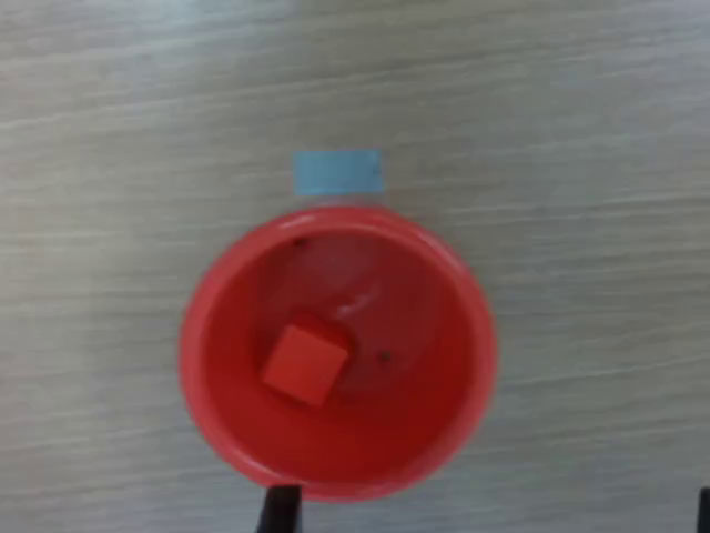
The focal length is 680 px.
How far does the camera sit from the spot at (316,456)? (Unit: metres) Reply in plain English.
In camera coordinates, the spot at (316,456) has a depth of 0.228 metres.

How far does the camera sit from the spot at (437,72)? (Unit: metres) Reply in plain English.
In camera coordinates, the spot at (437,72) has a depth of 0.252 metres.

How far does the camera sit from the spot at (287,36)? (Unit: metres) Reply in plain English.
In camera coordinates, the spot at (287,36) has a depth of 0.249 metres.

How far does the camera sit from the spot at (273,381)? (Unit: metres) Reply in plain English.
In camera coordinates, the spot at (273,381) has a depth of 0.248 metres.

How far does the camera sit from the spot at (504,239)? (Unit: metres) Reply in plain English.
In camera coordinates, the spot at (504,239) has a depth of 0.269 metres.

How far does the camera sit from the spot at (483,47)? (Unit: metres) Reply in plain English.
In camera coordinates, the spot at (483,47) has a depth of 0.250 metres.

